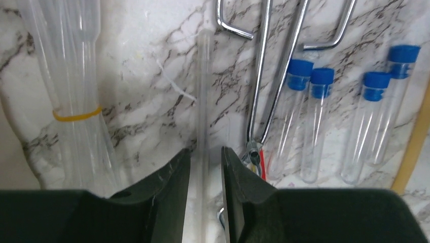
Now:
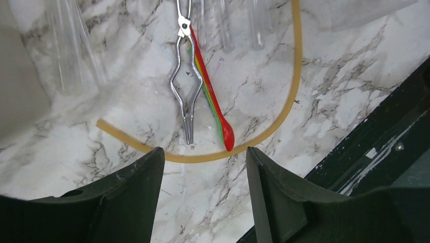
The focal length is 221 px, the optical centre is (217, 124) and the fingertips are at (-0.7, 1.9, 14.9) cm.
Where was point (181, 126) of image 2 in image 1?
out of view
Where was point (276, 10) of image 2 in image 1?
[390, 131]
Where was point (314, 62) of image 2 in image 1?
[414, 193]
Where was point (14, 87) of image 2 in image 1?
out of view
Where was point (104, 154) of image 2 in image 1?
out of view
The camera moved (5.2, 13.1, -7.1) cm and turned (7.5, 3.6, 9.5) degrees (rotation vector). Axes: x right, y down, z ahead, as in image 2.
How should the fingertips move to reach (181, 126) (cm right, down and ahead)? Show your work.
Match in image 1: out of view, so can't triangulate
Depth by eye ≈ 24.9 cm
Right of the camera = (x - centre x) · depth / focal length = (181 - 217) · 24.9 / 221 = -4.1 cm
Down from the camera = (y - centre y) · depth / focal length = (126 - 124) · 24.9 / 221 = 0.2 cm
From the fingertips = (right, down, depth) - fingertips = (-4.1, 0.2, 24.9) - (-0.7, 1.9, 14.9) = (-3.4, -1.7, 10.0) cm
Between the fingers? no
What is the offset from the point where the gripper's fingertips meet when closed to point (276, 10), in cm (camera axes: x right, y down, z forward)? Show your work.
Match in image 1: (390, 131)
Lens distortion: small
Without the rotation = (390, 131) rotated by (-7.5, -3.6, -9.5) degrees = (371, 133)
Disparity in y = 133 - 10 = 123 px
Pixels from centre = 133 - 124 = 9 px
Depth = (focal length · move down - pixels from centre · move ahead) / disparity = (221 · 13.1 - 9 · (-7.1)) / 123 = (2895.1 - (-63.9)) / 123 = 2959 / 123 = 24.1 cm
Right of the camera ≈ 6.6 cm
Down from the camera ≈ -12.6 cm
From the fingertips = (right, down, depth) - fingertips = (6.6, -12.6, 24.1) - (-0.7, 1.9, 14.9) = (7.3, -14.5, 9.2) cm
Between the fingers? no
